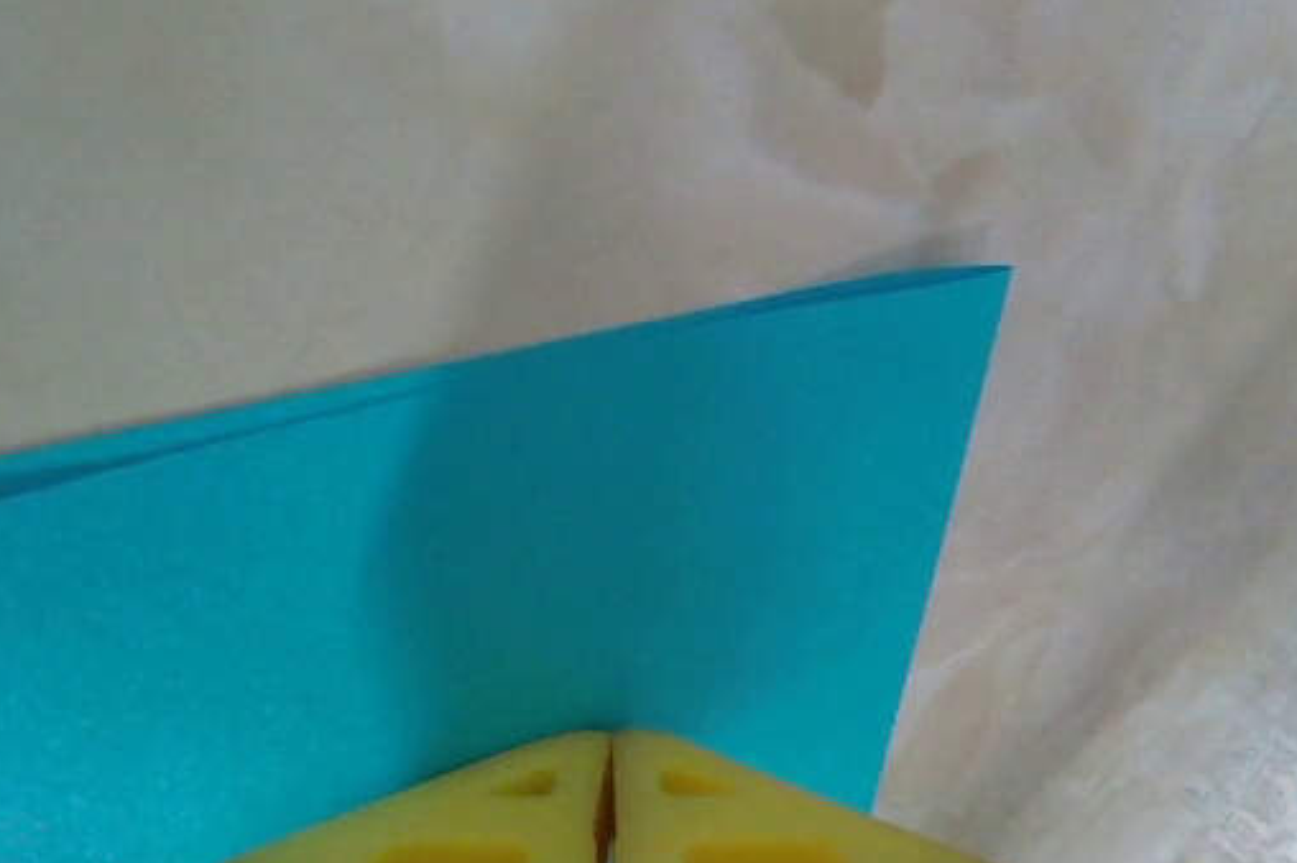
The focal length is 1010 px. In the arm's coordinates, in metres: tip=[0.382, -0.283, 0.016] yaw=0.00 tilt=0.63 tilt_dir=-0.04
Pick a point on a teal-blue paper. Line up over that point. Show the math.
Teal-blue paper: pixel (105, 660)
Spot straight below the gripper: (602, 776)
Error right in the picture ≈ -0.037 m
Error up in the picture ≈ 0.033 m
Picture right, in the arm's axes = (cos(yaw), sin(yaw)) = (cos(0.00), sin(0.00)) = (1.000, 0.000)
Picture up, in the arm's axes = (-sin(yaw), cos(yaw)) = (0.000, 1.000)
Move = error right × picture right + error up × picture up = -0.037 × (1.000, 0.000) + 0.033 × (0.000, 1.000) = (-0.037, 0.033) m
New position = tip + move = (0.382, -0.283) + (-0.037, 0.033) = (0.345, -0.250) m
Length of the move = √((-0.037)² + 0.033²) = 0.050 m
Already lined up (within 0.02 m)? 0.050 ≥ 0.02, so no
